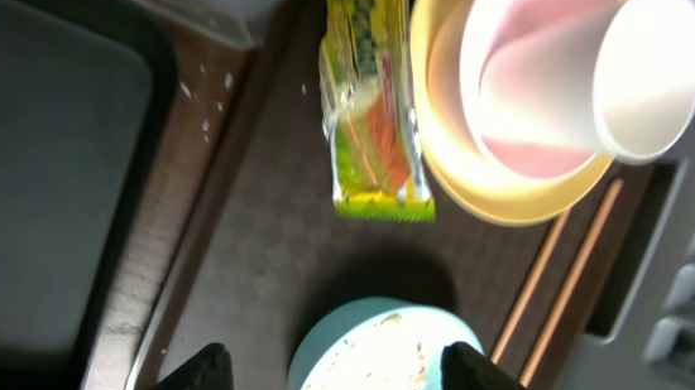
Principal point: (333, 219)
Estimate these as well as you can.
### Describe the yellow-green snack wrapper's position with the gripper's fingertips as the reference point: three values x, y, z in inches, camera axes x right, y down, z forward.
(0.7, -3.3, 4.6)

